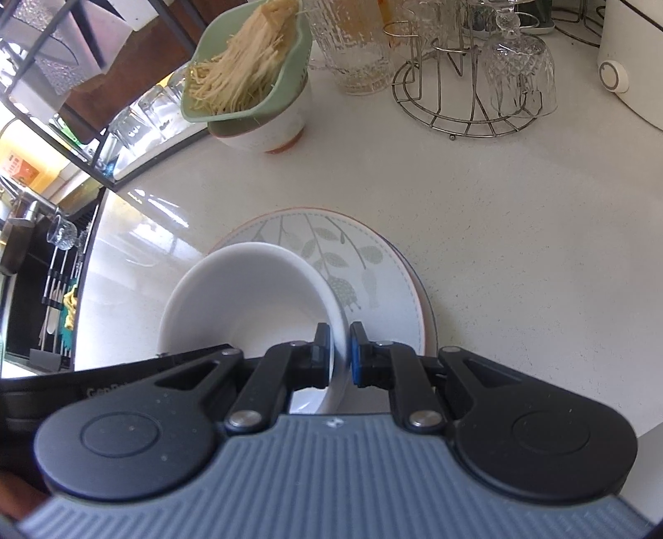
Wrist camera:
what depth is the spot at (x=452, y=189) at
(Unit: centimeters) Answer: approx. 24.2 centimeters
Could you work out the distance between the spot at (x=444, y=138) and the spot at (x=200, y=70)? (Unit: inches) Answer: approx. 10.2 inches
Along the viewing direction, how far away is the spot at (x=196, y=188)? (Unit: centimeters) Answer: approx. 34.8 centimeters
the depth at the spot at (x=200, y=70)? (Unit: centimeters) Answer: approx. 25.8 centimeters
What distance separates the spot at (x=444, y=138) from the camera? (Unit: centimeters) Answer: approx. 26.5 centimeters
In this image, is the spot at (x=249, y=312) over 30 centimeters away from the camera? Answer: no
